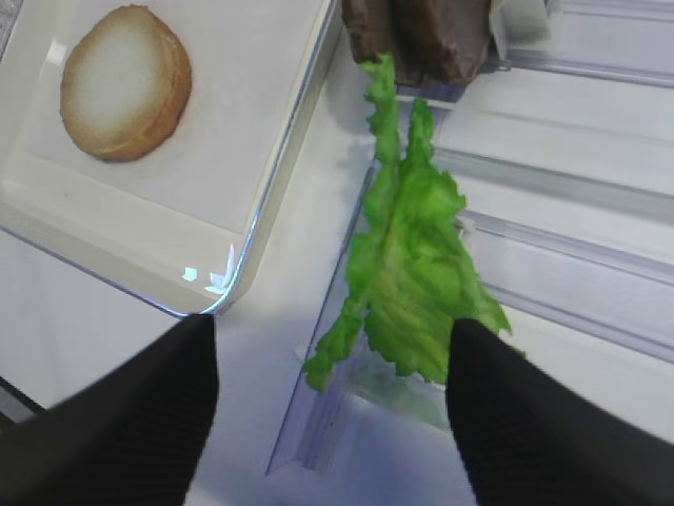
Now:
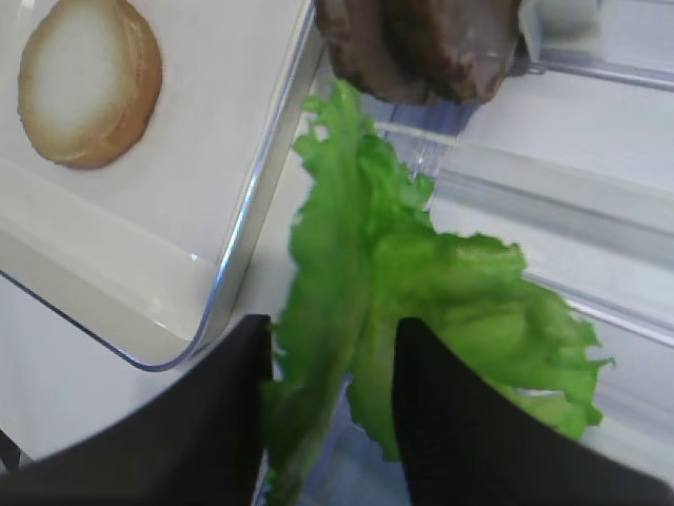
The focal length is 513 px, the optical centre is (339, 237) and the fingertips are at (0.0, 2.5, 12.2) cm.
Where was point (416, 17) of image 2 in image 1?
[417, 11]
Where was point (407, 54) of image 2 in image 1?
[407, 44]
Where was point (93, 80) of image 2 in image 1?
[132, 84]
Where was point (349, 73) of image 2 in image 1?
[366, 55]
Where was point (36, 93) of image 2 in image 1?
[78, 97]
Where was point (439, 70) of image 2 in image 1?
[434, 51]
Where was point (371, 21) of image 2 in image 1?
[383, 17]
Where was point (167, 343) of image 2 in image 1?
[198, 300]
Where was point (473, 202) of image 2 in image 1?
[456, 170]
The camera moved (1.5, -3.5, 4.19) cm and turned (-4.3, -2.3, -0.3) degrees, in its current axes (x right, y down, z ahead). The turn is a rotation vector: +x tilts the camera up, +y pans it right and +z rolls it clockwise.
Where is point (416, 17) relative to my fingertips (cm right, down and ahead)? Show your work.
Same point in image 1: (417, 11)
Lens distortion: small
With the camera's turn undone = (417, 11) rotated by (4.3, 2.3, 0.3) degrees = (443, -38)
Disparity in y = -38 - 17 = -55 px
Pixels from centre = -38 - 237 = -275 px
Depth = (focal length * move down - pixels from centre * move ahead) / disparity = (513 * (-3.5) - (-275) * 4.19) / (-55) = (-1795.5 - (-1152.25)) / (-55) = -643.25 / (-55) = 11.7 cm
Right of the camera = (x - centre x) * depth / focal length = (416 - 339) * 11.7 / 513 = 1.8 cm
Down from the camera = (y - centre y) * depth / focal length = (17 - 237) * 11.7 / 513 = -5.0 cm
Offset = (right, down, depth) - fingertips = (1.8, -5.0, 11.7) - (0.0, 2.5, 12.2) = (1.8, -7.5, -0.5) cm
Would closing now pinch that exact spot? no
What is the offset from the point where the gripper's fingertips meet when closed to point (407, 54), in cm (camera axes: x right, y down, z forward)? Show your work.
Same point in image 1: (407, 44)
Lens distortion: small
With the camera's turn undone = (407, 44) rotated by (4.3, 2.3, 0.3) degrees = (432, -2)
Disparity in y = -2 - 54 = -56 px
Pixels from centre = -2 - 237 = -239 px
Depth = (focal length * move down - pixels from centre * move ahead) / disparity = (513 * (-3.5) - (-239) * 4.19) / (-56) = (-1795.5 - (-1001.41)) / (-56) = -794.09 / (-56) = 14.2 cm
Right of the camera = (x - centre x) * depth / focal length = (407 - 339) * 14.2 / 513 = 1.9 cm
Down from the camera = (y - centre y) * depth / focal length = (54 - 237) * 14.2 / 513 = -5.1 cm
Offset = (right, down, depth) - fingertips = (1.9, -5.1, 14.2) - (0.0, 2.5, 12.2) = (1.9, -7.6, 2.0) cm
Would closing now pinch that exact spot? no
